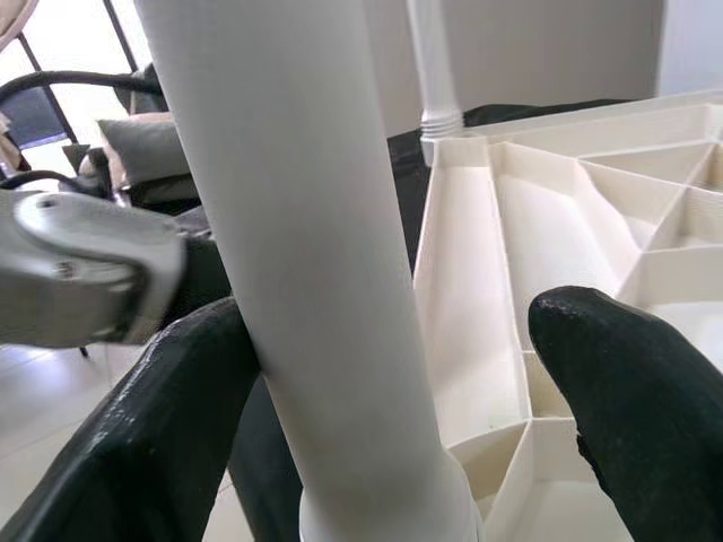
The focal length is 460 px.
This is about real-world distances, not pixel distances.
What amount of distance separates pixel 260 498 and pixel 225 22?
7.18 inches

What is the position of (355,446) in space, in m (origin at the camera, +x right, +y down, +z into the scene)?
(-0.001, 0.036, 0.090)

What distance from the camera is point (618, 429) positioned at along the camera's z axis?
70mm

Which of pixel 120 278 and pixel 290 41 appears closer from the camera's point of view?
pixel 290 41

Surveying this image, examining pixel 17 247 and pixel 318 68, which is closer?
pixel 318 68

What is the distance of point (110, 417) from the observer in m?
0.060

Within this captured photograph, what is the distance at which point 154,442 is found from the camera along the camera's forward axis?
0.194 ft

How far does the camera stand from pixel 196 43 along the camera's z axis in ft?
0.207

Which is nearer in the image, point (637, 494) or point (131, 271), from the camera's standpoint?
point (637, 494)

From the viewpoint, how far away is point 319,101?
0.066 meters

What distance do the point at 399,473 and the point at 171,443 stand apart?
5.0 cm

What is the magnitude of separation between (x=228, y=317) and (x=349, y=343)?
0.91 inches

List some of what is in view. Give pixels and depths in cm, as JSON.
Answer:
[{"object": "leg", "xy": [306, 226], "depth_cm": 7.2}]

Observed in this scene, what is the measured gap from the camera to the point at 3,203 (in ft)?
0.575

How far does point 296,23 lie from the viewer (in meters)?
0.062

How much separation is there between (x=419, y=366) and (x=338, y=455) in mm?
24

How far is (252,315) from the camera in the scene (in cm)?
8.3

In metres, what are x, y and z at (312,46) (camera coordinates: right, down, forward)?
(-0.007, -0.031, 0.063)
